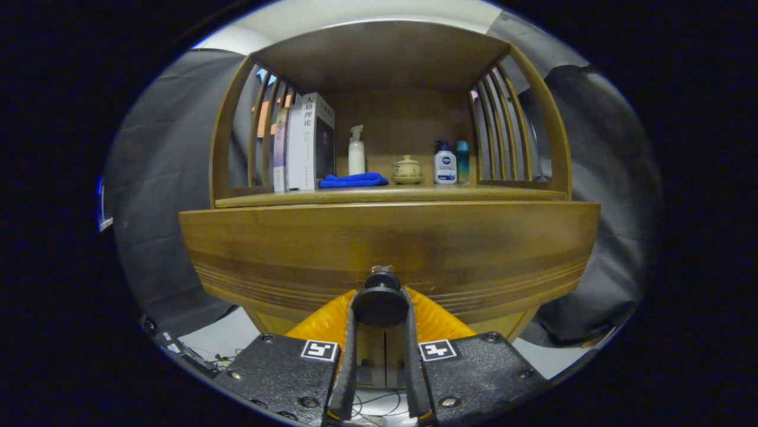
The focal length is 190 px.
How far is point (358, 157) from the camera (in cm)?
48.2
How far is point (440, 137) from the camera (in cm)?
49.9
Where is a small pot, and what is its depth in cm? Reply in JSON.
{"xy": [406, 168], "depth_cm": 44.8}
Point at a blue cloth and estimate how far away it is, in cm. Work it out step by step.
Position in the image: (364, 179)
Opposite edges: (319, 182), (386, 178)
Size in the image = √((386 - 319)² + (182 - 178)²) = 67 px
Actual size ≈ 14.5 cm
Distance = focal length · actual size / size in the image = 190 · 14.5 / 67 = 41.1 cm
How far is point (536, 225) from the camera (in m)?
0.129
